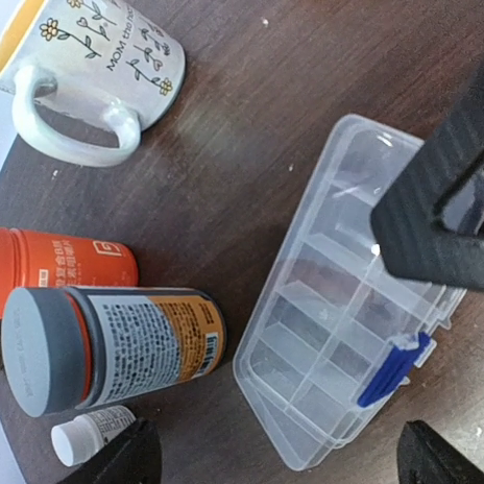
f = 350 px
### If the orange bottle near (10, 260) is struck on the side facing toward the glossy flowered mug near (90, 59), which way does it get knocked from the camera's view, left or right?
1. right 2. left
2. left

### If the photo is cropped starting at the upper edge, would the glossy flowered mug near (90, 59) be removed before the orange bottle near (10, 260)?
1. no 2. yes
2. yes

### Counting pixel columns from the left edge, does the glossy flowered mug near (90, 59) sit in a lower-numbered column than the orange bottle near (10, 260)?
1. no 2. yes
1. no

